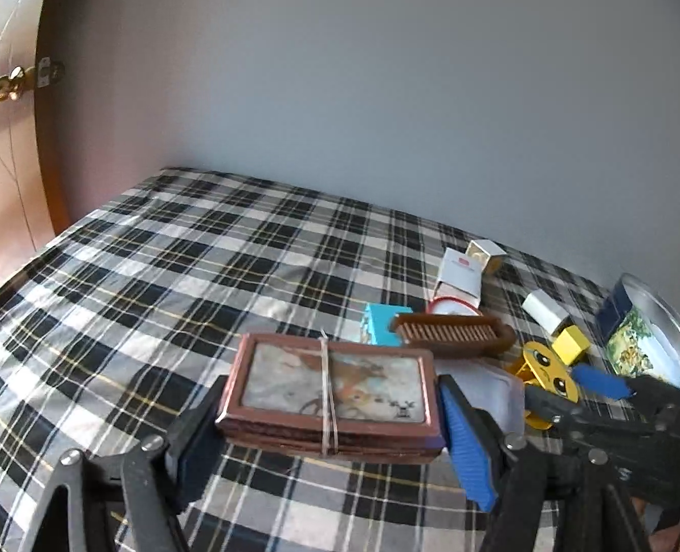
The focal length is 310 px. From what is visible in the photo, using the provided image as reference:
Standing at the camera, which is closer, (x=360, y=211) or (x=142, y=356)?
(x=142, y=356)

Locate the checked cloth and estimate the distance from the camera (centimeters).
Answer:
[165,277], 22.7 centimeters

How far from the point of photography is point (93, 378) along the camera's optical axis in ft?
0.457

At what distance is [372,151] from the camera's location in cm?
39.1

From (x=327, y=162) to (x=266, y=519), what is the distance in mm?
401

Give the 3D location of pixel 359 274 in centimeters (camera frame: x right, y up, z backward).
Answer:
(1.8, 0.1, -28.0)

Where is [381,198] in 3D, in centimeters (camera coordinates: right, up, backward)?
(5.7, 10.8, -42.2)

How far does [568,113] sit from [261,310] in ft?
1.479

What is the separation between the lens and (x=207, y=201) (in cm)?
34.7

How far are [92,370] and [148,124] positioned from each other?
0.438m

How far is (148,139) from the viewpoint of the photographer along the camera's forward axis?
0.418 metres

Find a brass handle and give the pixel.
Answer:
(7, 88)

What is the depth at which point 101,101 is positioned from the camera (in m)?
0.378

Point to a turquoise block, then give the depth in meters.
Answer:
[380, 325], 0.185 meters

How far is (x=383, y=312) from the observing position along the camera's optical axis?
195mm

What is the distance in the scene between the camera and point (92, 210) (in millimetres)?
510

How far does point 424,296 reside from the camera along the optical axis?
27.1 centimetres

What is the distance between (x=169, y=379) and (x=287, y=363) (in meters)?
0.105

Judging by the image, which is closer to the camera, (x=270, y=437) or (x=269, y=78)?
(x=270, y=437)

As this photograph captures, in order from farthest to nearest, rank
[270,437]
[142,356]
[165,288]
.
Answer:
[165,288]
[142,356]
[270,437]

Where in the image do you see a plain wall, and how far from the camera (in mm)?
(395, 103), 351 mm
